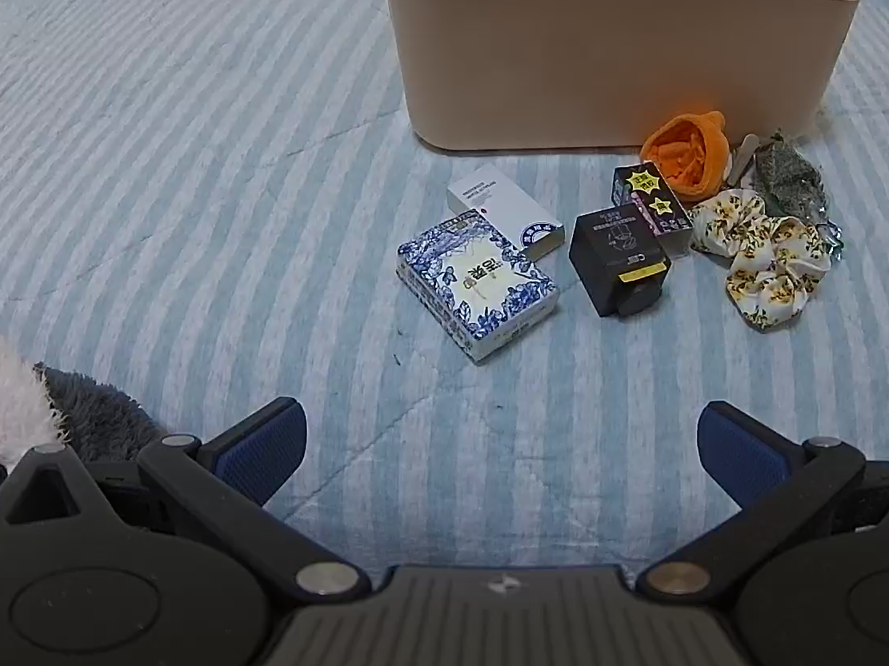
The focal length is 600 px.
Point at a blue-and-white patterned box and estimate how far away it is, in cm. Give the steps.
Location: (474, 288)
Opposite edges: (432, 227), (521, 332)
Apparent size = sqrt((521 - 432)**2 + (332 - 227)**2) = 138 px
True size ~ 6.6 cm
Distance from the camera = focal length * true size / apparent size = 600 * 6.6 / 138 = 28.7 cm
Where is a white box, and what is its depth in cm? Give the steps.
Location: (503, 212)
Opposite edges: (457, 179), (562, 244)
Apparent size = sqrt((562 - 457)**2 + (244 - 179)**2) = 123 px
True size ~ 6.6 cm
Distance from the camera = focal length * true size / apparent size = 600 * 6.6 / 123 = 32.2 cm
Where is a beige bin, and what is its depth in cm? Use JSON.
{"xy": [615, 58], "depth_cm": 31.3}
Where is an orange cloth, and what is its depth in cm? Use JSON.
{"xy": [687, 151], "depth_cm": 33.9}
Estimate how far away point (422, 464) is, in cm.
23.6
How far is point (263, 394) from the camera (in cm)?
25.1
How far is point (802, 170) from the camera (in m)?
0.322
